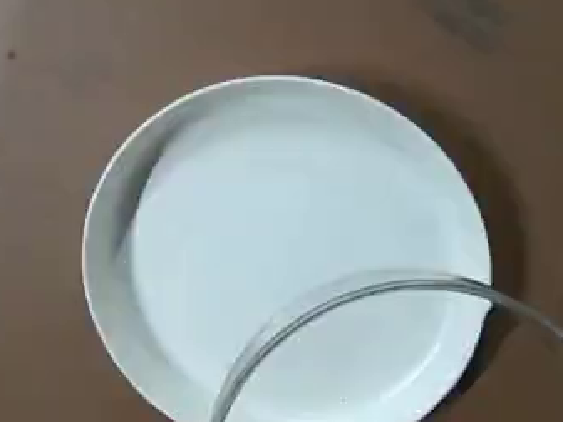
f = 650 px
Relative to the camera, the white plate at column 262, row 203 sits at a depth of 299 millimetres.
The distance separating the spot at pixel column 426, row 211 and the white plate at column 262, row 203 is roughly 73 millimetres.
From the lens, the spot at pixel column 151, row 203 is about 306 millimetres away.
From the lens, the spot at pixel column 426, row 211 is about 286 millimetres away.
Between the spot at pixel column 175, row 337 and the spot at pixel column 386, row 51, the greater distance from the camera belongs to the spot at pixel column 175, row 337.
By my estimate, the spot at pixel column 392, row 39 is 274 millimetres from the camera.
The image puts the spot at pixel column 379, row 139 at a depth of 280 millimetres.
Taking depth into account, the spot at pixel column 151, row 203 and the spot at pixel column 379, row 139 are 110 millimetres apart.
